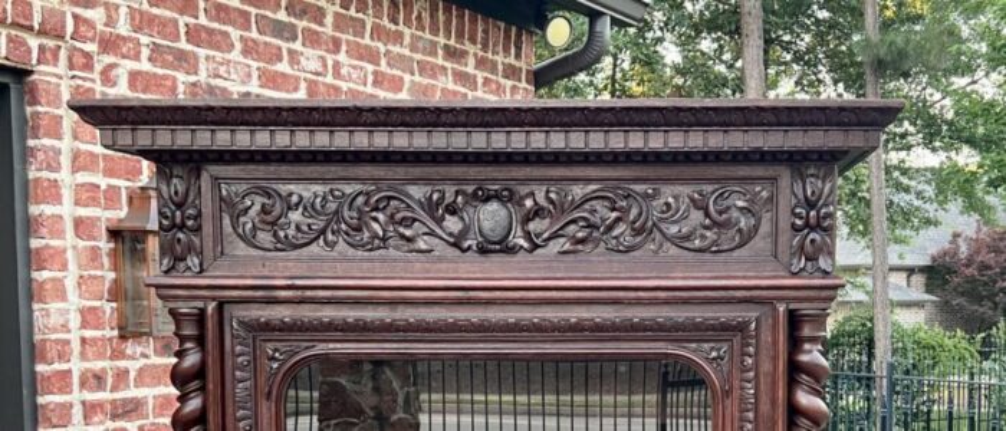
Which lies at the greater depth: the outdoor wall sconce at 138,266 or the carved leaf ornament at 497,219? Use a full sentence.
Checking the outdoor wall sconce at 138,266 against the carved leaf ornament at 497,219, the farther from the camera turns out to be the outdoor wall sconce.
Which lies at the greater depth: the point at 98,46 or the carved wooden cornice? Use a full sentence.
Checking the point at 98,46 against the carved wooden cornice, the farther from the camera turns out to be the point at 98,46.
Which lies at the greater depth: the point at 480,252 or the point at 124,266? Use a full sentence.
Checking the point at 480,252 against the point at 124,266, the farther from the camera turns out to be the point at 124,266.
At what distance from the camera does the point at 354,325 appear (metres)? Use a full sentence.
The point at 354,325 has a depth from the camera of 1.91 metres.
